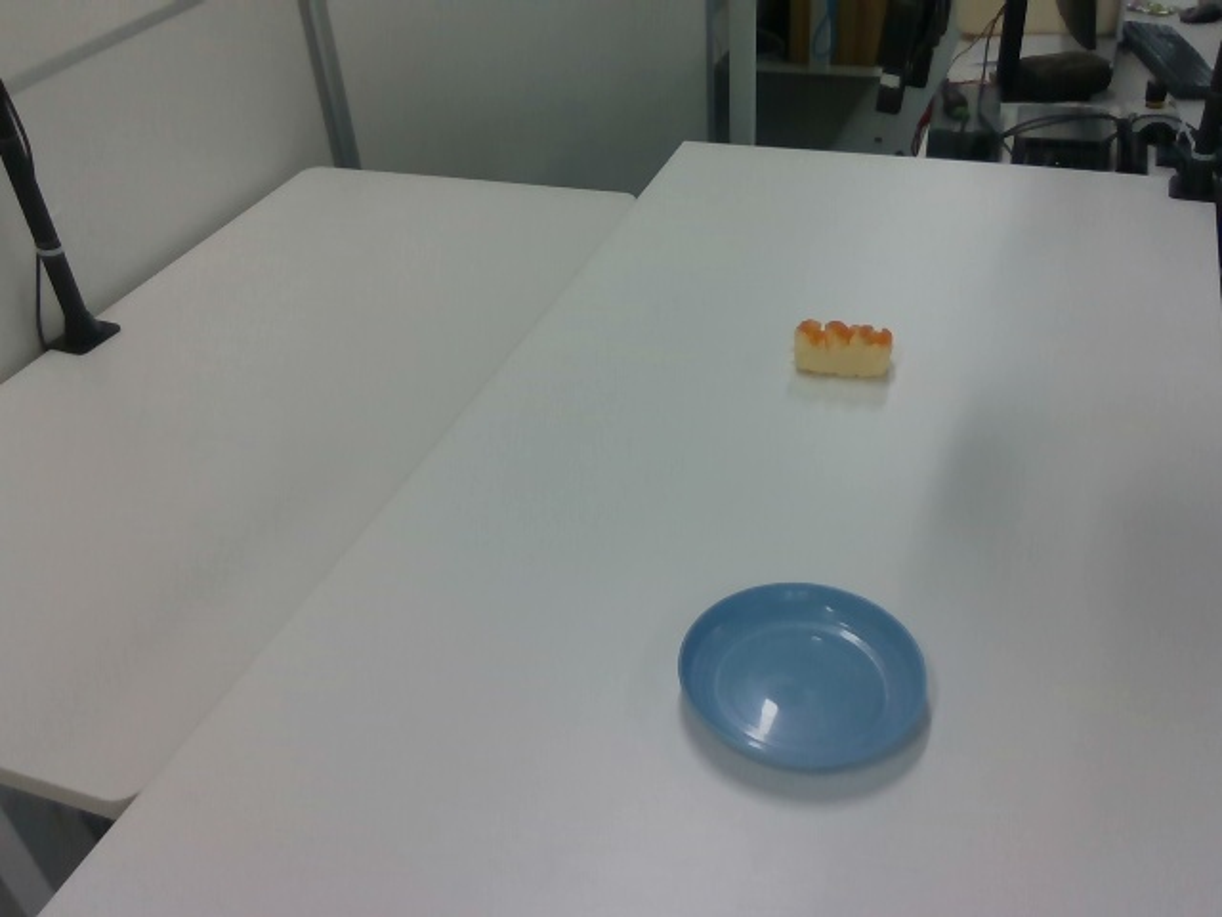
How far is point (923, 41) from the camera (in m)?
1.026
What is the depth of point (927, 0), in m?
1.017
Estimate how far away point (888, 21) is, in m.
1.001
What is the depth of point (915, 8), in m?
0.987
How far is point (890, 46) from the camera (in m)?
1.033
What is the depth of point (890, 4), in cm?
99.4
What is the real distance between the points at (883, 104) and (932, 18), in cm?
8.2
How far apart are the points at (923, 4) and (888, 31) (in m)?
0.042
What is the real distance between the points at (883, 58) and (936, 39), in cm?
11.4
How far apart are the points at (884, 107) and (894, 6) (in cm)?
9.1
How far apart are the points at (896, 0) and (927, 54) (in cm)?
12.9
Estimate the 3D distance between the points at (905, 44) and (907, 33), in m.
0.009
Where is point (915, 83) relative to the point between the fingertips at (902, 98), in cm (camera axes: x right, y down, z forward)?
2.0, -2.4, 3.0
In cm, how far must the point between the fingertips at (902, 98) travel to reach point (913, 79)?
4.4
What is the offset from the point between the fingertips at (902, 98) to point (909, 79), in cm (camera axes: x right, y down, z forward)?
1.5, -2.8, 3.0
